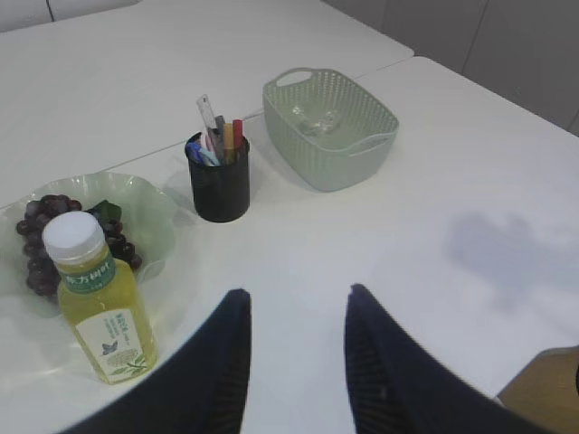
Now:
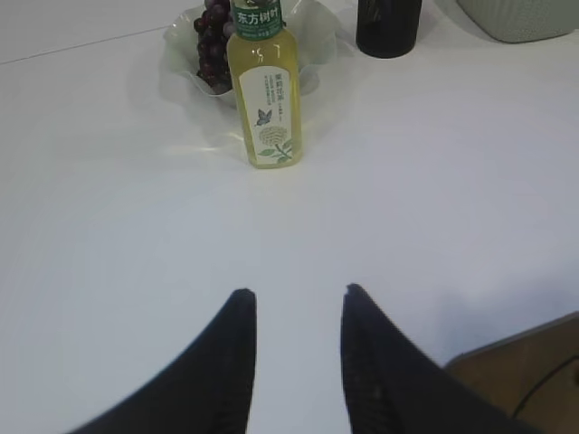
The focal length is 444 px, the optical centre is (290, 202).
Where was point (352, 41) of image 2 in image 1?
[190, 206]
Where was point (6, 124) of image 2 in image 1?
out of view
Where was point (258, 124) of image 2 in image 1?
[104, 354]
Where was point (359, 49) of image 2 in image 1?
[199, 215]
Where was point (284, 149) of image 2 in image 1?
[137, 363]
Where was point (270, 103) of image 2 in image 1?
[114, 337]
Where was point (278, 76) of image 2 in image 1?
[118, 315]
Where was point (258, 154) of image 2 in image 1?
[109, 374]
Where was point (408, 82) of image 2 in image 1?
[250, 247]
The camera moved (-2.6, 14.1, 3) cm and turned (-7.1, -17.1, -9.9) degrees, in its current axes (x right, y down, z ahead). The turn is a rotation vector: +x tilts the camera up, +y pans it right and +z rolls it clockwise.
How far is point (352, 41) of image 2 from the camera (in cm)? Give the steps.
Match in image 1: (190, 206)
Lens distortion: small
With the camera's turn undone = (190, 206) rotated by (7.1, 17.1, 9.9) degrees = (329, 145)
Disparity in y = 145 - 41 = 104 px
Pixels from centre = 145 - 202 = -57 px
Depth = (focal length × move down - pixels from centre × move ahead) / disparity = (444 × 14.1 - (-57) × 3) / 104 = (6260.4 - (-171)) / 104 = 6431.4 / 104 = 61.8 cm
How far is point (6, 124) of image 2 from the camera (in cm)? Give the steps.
Match in image 1: out of view, so can't triangulate
Depth ≈ 55.5 cm
